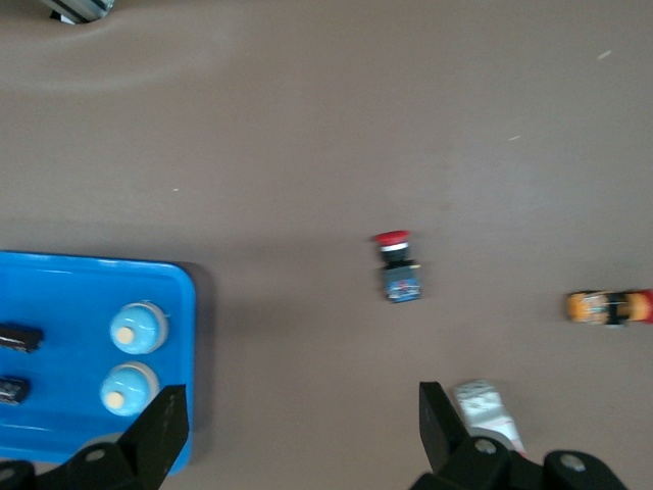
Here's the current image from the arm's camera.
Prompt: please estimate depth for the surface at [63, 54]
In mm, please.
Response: It's 492 mm away.

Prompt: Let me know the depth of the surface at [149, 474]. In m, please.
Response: About 0.118 m from the camera.

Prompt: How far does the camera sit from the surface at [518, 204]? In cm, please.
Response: It's roughly 44.7 cm from the lens.

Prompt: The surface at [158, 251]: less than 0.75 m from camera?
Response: yes

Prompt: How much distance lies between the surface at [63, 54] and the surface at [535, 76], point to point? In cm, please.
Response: 56.9 cm or so.

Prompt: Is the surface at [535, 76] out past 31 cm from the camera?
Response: yes

